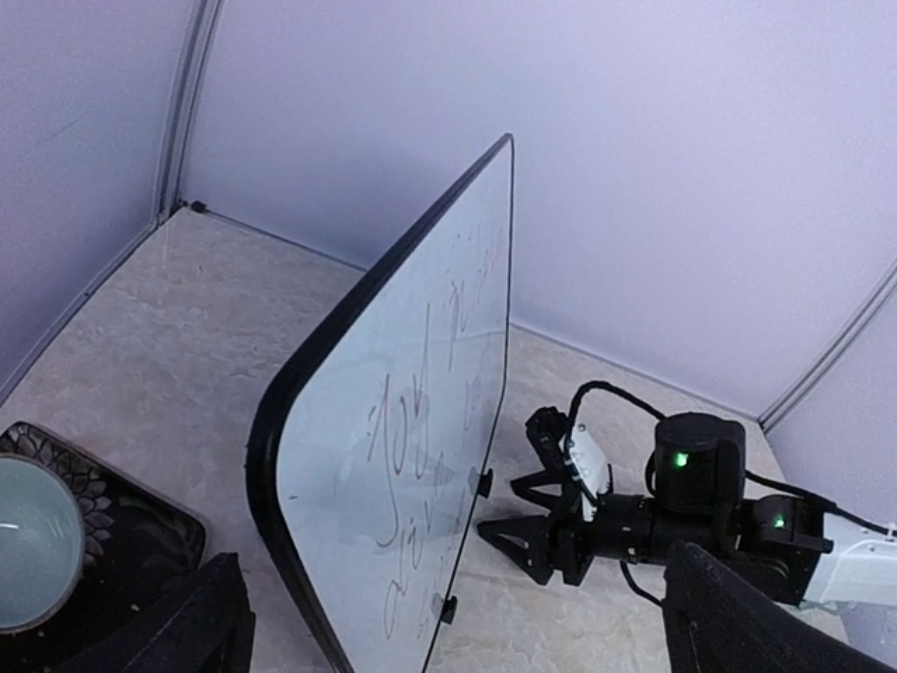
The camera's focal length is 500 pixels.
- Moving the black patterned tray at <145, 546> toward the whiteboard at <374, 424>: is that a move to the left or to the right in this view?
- Right.
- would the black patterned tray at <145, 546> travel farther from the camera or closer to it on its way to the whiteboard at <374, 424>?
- Closer.
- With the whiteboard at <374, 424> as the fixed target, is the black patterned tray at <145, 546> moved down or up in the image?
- Up.
